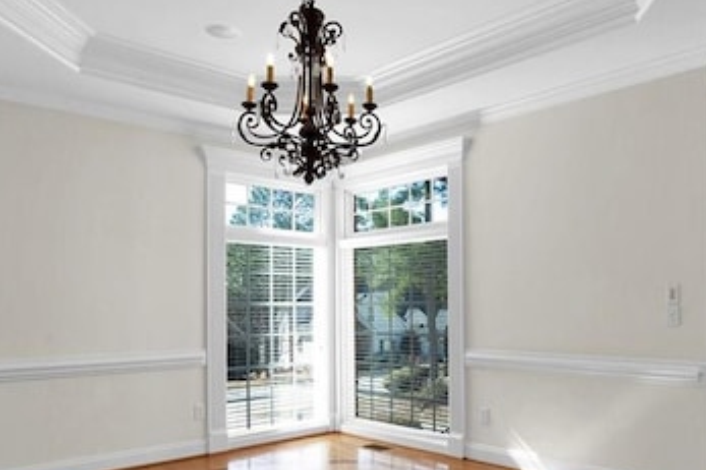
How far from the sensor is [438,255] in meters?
5.72

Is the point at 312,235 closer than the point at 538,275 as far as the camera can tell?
No

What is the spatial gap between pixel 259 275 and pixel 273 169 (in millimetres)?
956

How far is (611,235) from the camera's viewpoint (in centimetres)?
429

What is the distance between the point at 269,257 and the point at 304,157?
2.82 m

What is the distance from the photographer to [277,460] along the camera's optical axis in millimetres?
5402

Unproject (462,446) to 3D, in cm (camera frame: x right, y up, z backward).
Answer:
(89, -172, -524)

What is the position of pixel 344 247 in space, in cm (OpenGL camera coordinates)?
(-5, -13, -656)

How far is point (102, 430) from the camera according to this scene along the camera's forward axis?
5306 mm

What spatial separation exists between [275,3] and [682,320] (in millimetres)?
3011

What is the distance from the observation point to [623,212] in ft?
13.9

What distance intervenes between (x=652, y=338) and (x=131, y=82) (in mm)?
3855

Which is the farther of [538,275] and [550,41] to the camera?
[538,275]

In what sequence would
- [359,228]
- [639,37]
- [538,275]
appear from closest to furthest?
[639,37] → [538,275] → [359,228]

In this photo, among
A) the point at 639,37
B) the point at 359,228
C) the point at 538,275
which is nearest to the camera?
the point at 639,37

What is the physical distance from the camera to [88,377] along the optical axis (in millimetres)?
5280

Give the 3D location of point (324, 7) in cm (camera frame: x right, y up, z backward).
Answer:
(-13, 126, -401)

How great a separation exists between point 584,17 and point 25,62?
11.2 feet

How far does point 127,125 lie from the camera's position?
562 cm

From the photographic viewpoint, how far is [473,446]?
17.0ft

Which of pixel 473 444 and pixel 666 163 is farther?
pixel 473 444

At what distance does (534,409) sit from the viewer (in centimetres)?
470

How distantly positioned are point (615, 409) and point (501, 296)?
1.27m
